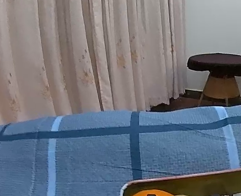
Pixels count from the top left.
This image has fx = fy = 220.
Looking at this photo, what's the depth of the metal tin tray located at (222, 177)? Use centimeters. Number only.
16.4
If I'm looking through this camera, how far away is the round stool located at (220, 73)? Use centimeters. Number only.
178.1
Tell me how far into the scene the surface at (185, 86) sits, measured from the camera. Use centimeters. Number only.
251.1
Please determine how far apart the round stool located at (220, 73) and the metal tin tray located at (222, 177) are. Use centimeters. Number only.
181.4
